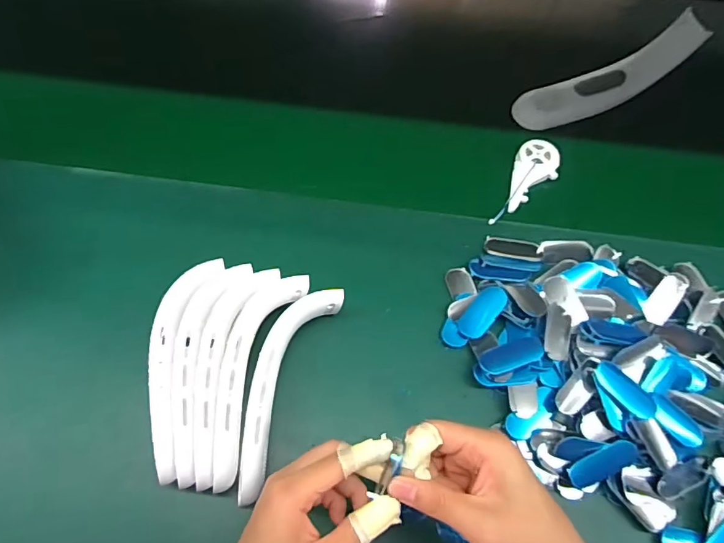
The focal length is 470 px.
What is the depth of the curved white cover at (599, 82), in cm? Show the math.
Edge pixels: (519, 127), (707, 29)
True span ≈ 24.5 cm
Apparent span = sqrt((707 - 519)^2 + (127 - 29)^2) = 212 px
Distance = focal length * true span / apparent span = 470 * 24.5 / 212 = 54.3 cm
